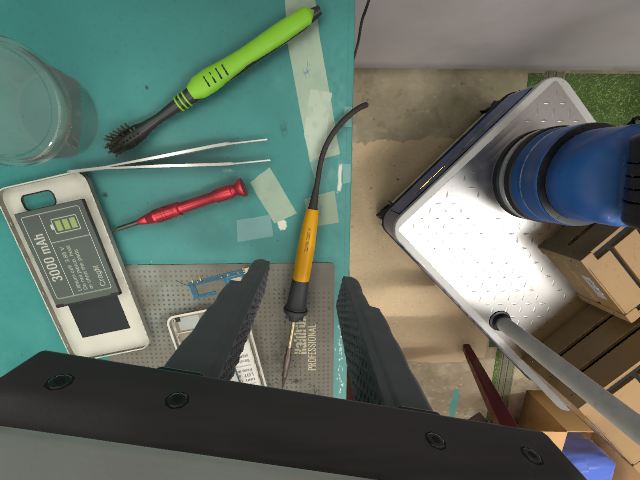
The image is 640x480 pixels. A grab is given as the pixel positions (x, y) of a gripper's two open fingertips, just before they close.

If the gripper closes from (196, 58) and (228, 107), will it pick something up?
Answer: Yes

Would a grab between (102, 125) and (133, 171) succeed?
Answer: No

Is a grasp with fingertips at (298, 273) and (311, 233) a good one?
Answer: No

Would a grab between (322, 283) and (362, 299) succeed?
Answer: No

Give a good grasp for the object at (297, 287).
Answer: [[283, 249], [325, 258]]

